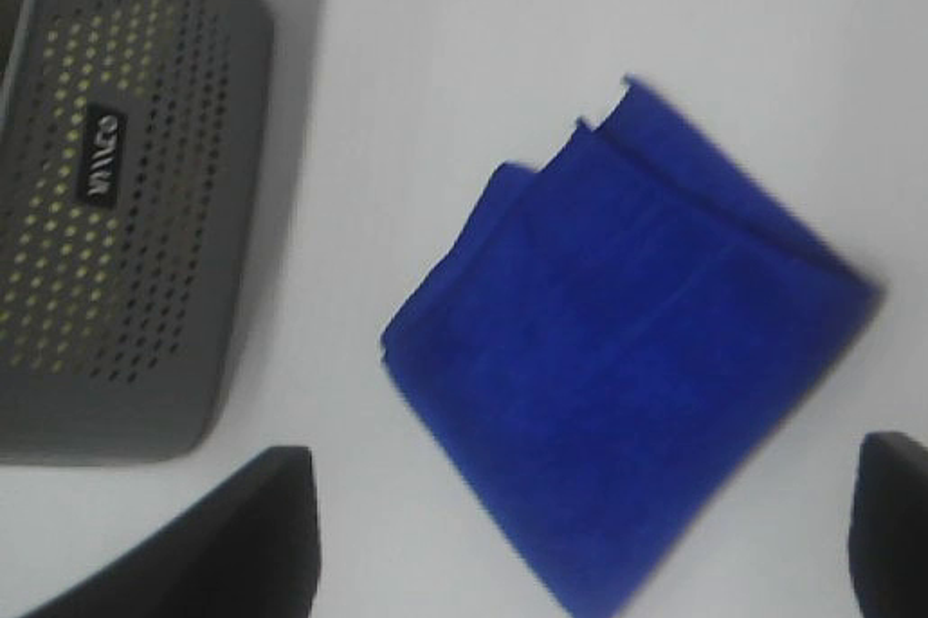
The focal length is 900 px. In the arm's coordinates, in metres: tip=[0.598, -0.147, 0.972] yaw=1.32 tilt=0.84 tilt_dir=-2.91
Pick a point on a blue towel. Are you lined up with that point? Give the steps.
Blue towel: at (626, 312)
Going straight down, the gripper lands at: (875, 568)
Error right in the image: about -0.086 m
Error up in the image: about 0.104 m
Image right, in the arm's axes = (cos(yaw), sin(yaw)) = (cos(1.32), sin(1.32)) = (0.248, 0.969)
Image up, in the arm's axes = (-sin(yaw), cos(yaw)) = (-0.969, 0.248)
Move = error right * image right + error up * image up = -0.086 * (0.248, 0.969) + 0.104 * (-0.969, 0.248) = (-0.122, -0.058) m
Target = tip + move = (0.598, -0.147) + (-0.122, -0.058) = (0.476, -0.205) m
Distance to move = sqrt((-0.122)^2 + (-0.058)^2) = 0.135 m
Lined up (within 0.02 m)? 0.135 >= 0.02, so no
